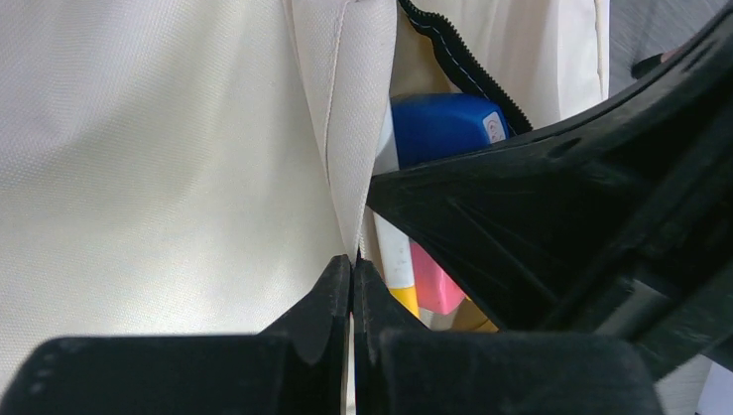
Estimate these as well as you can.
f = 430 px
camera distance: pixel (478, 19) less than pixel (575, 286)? nope
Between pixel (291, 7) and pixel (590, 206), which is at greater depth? pixel (291, 7)
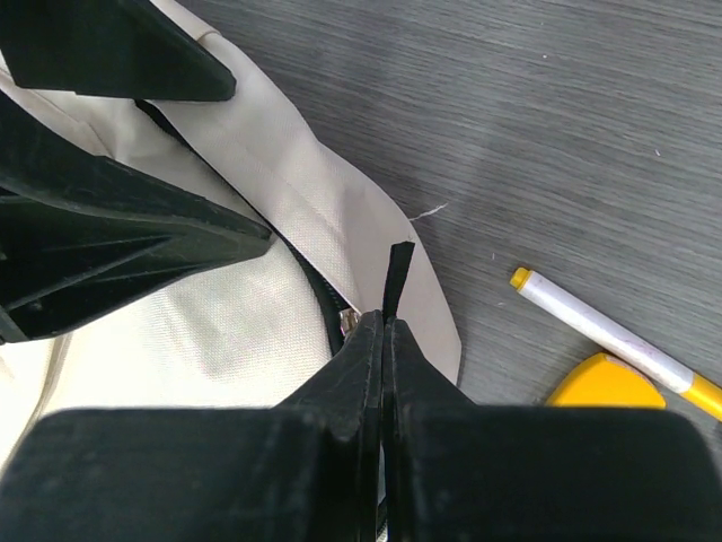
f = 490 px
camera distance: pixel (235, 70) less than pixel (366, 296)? nope
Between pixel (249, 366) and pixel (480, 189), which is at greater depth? pixel (480, 189)
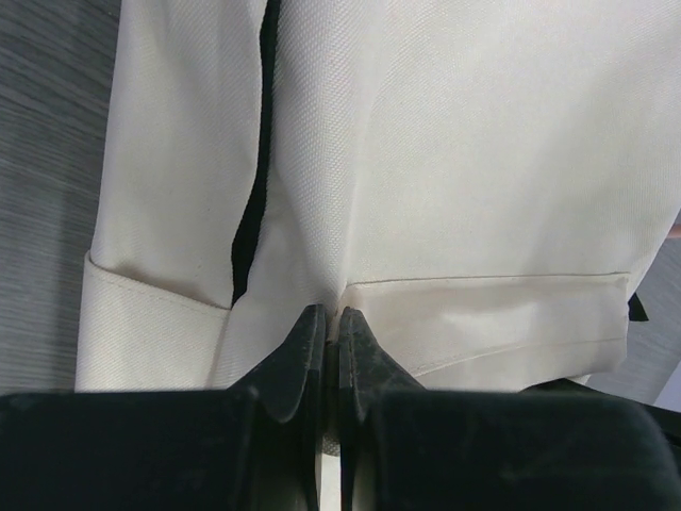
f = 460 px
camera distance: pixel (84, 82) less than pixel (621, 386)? yep
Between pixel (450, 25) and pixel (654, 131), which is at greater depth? pixel (654, 131)
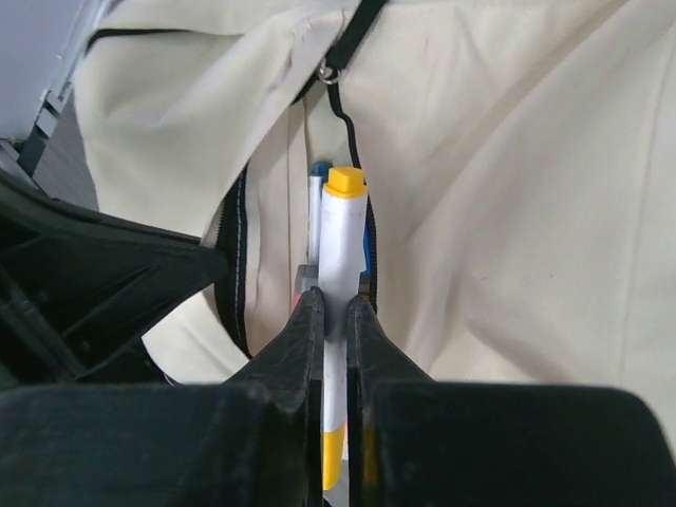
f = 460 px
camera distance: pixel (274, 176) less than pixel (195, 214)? yep
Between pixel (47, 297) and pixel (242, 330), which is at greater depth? pixel (242, 330)
